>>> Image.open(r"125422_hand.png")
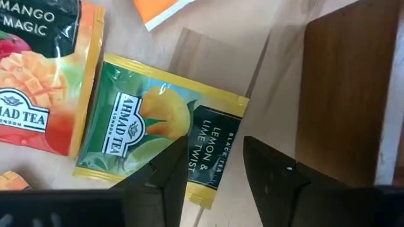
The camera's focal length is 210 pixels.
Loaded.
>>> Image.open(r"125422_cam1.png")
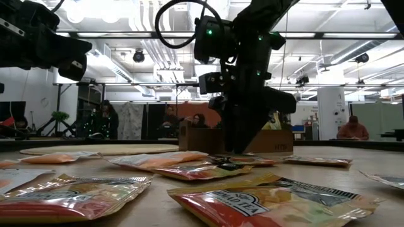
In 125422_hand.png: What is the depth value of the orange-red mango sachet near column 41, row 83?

approximately 9.7 cm

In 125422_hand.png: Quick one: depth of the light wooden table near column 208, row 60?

approximately 10.9 cm

